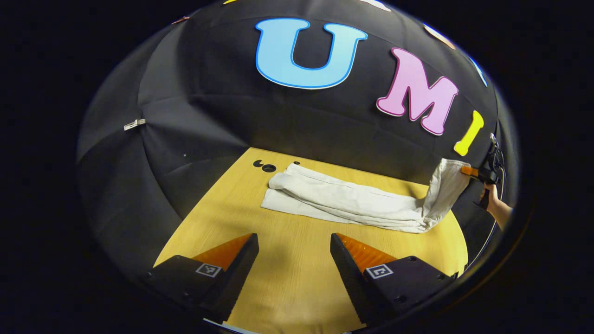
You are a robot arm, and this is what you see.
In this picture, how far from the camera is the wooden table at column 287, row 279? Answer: 0.225 meters.
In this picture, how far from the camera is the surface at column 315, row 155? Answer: 0.615 meters.
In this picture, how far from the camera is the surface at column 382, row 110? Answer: 0.378 meters.
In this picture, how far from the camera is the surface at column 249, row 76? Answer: 0.373 meters.
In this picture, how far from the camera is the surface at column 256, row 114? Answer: 0.492 meters.
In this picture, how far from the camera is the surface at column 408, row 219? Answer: 0.369 meters.
